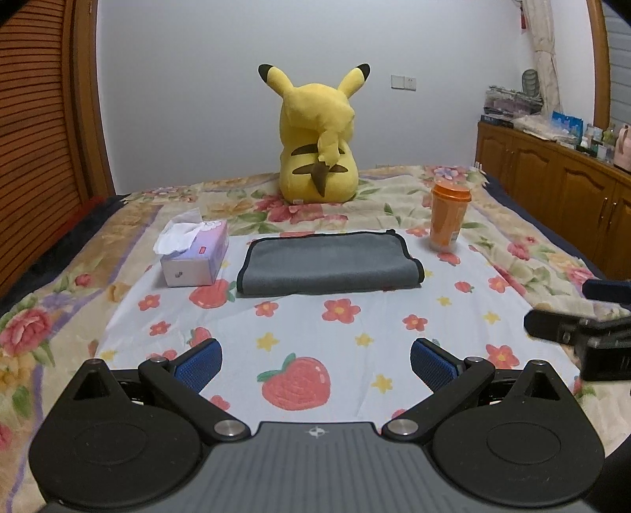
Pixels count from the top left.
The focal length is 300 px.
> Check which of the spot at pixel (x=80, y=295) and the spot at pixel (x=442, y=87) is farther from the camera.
The spot at pixel (x=442, y=87).
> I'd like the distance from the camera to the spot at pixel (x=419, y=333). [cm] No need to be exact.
Approximately 38 cm.
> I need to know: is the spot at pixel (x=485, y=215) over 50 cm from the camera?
Yep.
